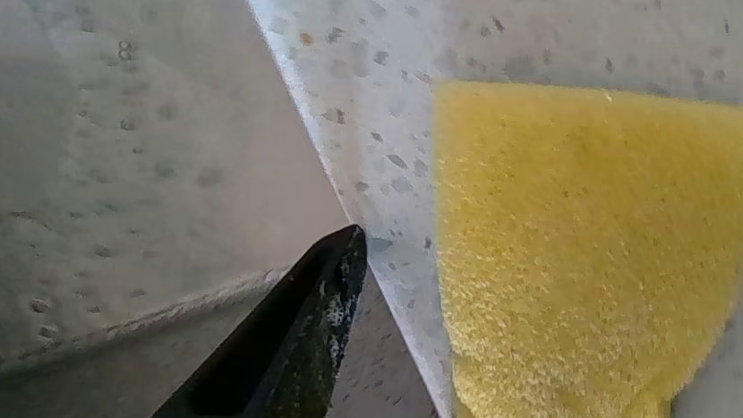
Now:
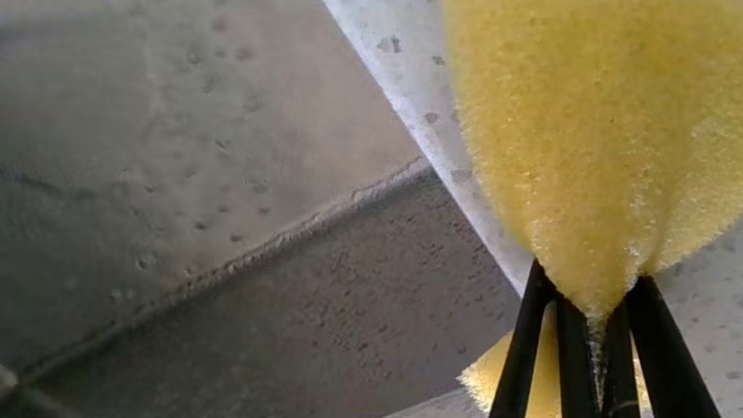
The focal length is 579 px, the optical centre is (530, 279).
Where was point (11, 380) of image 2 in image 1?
out of view
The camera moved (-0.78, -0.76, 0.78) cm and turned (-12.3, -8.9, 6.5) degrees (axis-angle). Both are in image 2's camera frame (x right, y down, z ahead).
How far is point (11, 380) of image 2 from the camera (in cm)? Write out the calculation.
Same point in image 1: out of view, so can't triangulate
Depth by eye: about 45.7 cm
